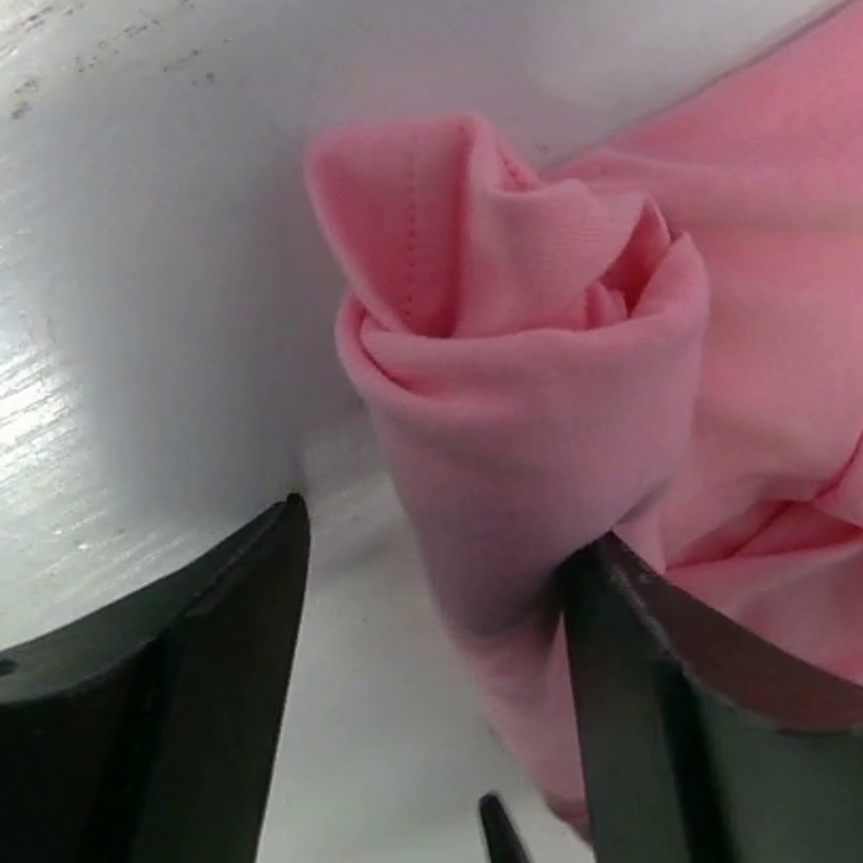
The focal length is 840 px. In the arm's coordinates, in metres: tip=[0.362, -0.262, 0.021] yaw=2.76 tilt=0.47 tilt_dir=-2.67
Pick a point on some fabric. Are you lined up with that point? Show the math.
Fabric: at (813, 336)
Going straight down, the gripper lands at: (433, 525)
Gap right in the image ≈ 0.076 m
Gap up in the image ≈ 0.026 m
Image right, in the arm's axes = (cos(yaw), sin(yaw)) = (cos(2.76), sin(2.76)) = (-0.928, 0.372)
Image up, in the arm's axes = (-sin(yaw), cos(yaw)) = (-0.372, -0.928)
Move = gap right × image right + gap up × image up = 0.076 × (-0.928, 0.372) + 0.026 × (-0.372, -0.928) = (-0.080, 0.004) m
New position = tip + move = (0.362, -0.262) + (-0.080, 0.004) = (0.282, -0.258) m
Length of the move = √((-0.080)² + 0.004²) = 0.080 m
Lined up (within 0.02 m)? 0.080 ≥ 0.02, so no
